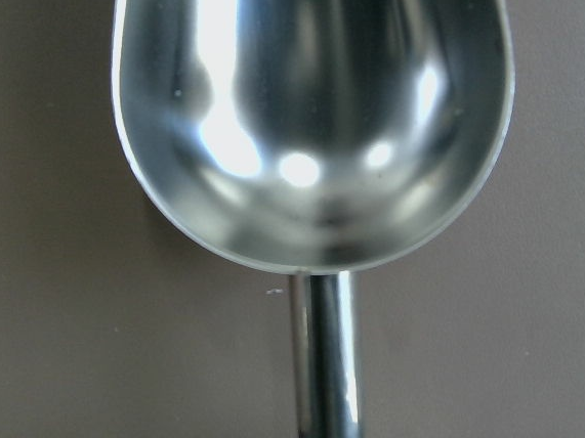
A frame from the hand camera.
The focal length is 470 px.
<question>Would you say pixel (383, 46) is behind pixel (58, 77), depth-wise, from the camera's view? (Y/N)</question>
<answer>N.</answer>
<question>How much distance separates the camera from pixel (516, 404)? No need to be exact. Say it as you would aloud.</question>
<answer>Eighteen centimetres.</answer>
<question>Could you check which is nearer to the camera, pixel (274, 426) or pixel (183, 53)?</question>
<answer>Pixel (183, 53).</answer>
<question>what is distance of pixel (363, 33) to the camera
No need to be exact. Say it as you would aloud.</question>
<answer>Thirteen centimetres.</answer>
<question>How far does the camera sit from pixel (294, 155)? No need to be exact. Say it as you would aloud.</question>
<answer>Thirteen centimetres.</answer>
